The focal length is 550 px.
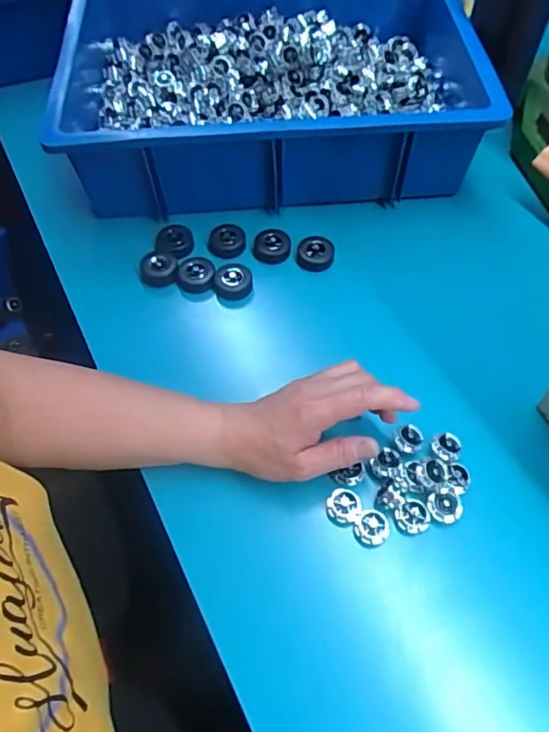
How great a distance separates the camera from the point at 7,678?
26.9 centimetres

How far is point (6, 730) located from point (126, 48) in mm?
831

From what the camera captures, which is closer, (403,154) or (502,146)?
(403,154)

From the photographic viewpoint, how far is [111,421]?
43.1cm

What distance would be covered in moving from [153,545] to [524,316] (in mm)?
480

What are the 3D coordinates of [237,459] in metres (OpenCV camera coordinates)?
(-0.029, 0.072, 0.422)

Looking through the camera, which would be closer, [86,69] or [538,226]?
[538,226]

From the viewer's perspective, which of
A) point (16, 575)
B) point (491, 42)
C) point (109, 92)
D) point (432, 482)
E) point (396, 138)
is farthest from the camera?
point (109, 92)

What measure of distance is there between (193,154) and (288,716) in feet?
1.694

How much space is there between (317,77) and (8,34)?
55.4 cm

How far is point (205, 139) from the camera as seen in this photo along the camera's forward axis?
0.544 m

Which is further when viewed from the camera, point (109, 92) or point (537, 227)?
point (109, 92)

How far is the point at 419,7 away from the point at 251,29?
228 mm

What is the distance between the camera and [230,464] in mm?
426

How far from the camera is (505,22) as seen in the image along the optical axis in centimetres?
58.4

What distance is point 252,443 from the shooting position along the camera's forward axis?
1.354 feet

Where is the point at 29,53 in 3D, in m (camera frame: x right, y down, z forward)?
(-0.398, -0.508, 0.887)

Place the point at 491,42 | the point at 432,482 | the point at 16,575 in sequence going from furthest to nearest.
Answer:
the point at 491,42, the point at 432,482, the point at 16,575

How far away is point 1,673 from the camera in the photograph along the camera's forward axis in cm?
26.7

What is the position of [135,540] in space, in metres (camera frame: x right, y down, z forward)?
(-0.163, 0.204, 0.637)

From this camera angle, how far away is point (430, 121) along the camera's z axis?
523mm

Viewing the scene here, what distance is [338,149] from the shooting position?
1.802ft

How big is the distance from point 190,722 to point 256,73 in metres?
0.772
